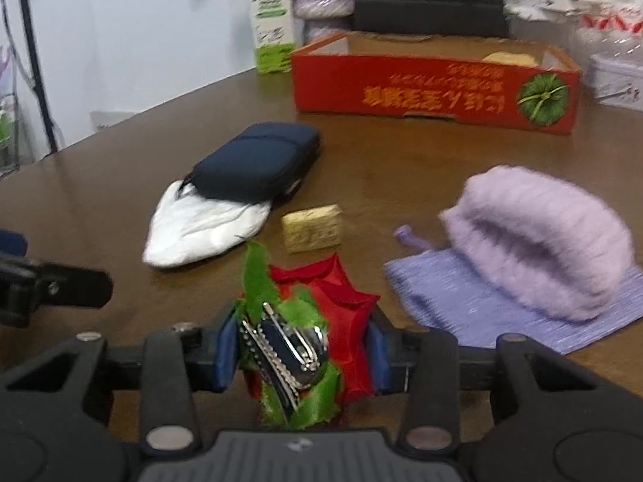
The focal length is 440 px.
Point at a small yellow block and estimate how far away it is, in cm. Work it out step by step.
Pixel: (315, 227)
Edge pixels: (283, 234), (341, 223)
Span in the image = √((341 - 283)² + (234 - 223)²) = 59 px
True span ≈ 3.4 cm
Distance from the camera = focal length × true span / span in the image = 440 × 3.4 / 59 = 25.4 cm
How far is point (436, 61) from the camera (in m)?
0.43
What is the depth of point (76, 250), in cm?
28.5
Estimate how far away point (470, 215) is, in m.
0.22
